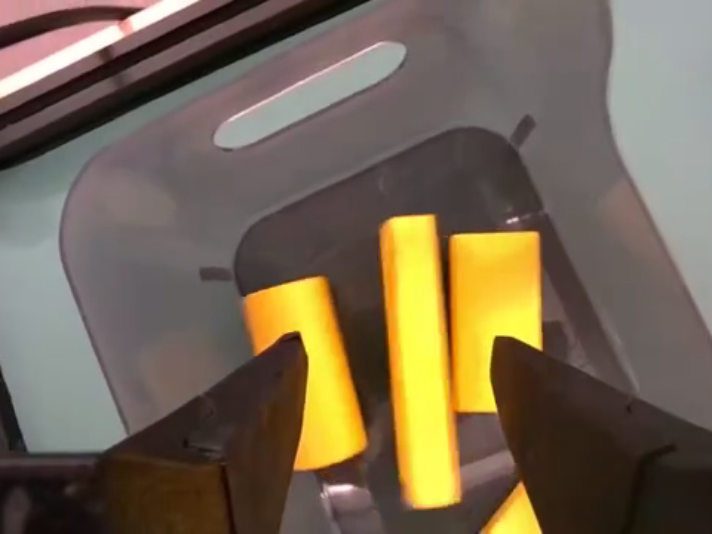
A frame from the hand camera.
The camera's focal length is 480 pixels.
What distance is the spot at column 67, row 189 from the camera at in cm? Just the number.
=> 20.9
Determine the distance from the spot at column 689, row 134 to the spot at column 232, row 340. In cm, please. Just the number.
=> 19.1
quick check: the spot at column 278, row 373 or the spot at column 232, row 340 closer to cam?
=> spot at column 278, row 373
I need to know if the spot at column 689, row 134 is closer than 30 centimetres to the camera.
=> yes
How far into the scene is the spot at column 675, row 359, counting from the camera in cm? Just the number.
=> 17.2
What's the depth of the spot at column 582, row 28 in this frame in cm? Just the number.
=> 18.3
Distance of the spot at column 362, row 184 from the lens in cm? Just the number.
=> 18.9
